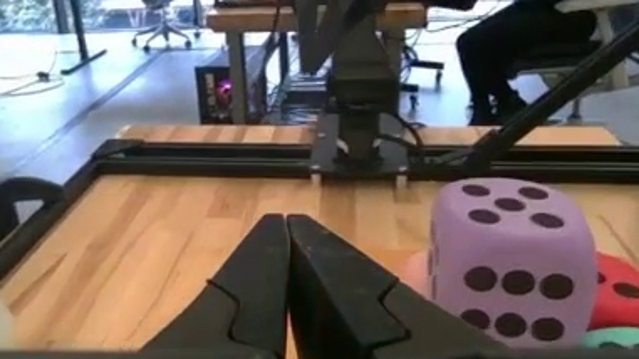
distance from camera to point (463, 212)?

Roughly 0.333 m

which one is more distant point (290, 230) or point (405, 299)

Point (290, 230)

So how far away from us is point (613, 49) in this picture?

Roughly 0.637 m

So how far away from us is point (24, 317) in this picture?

Roughly 0.483 m

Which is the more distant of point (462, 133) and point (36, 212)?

Point (462, 133)

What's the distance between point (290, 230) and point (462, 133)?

Roughly 0.794 m

